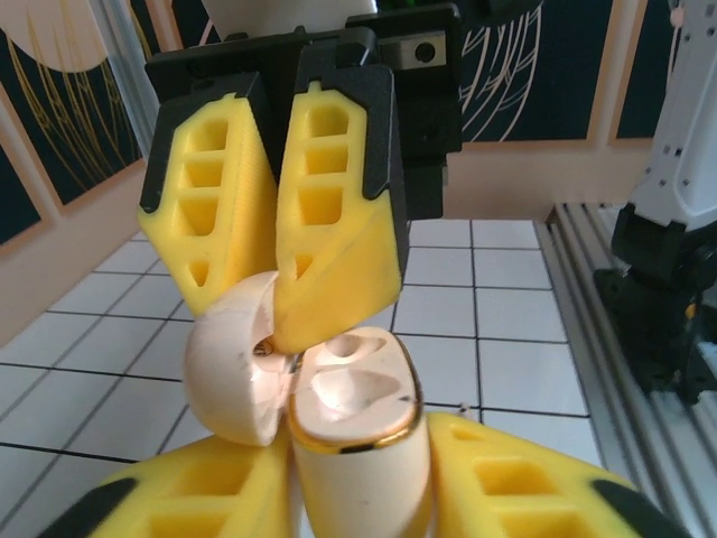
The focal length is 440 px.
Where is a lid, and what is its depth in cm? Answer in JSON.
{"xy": [238, 380], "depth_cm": 6.5}
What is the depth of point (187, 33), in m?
0.727
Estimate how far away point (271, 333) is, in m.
0.078
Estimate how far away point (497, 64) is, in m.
0.668
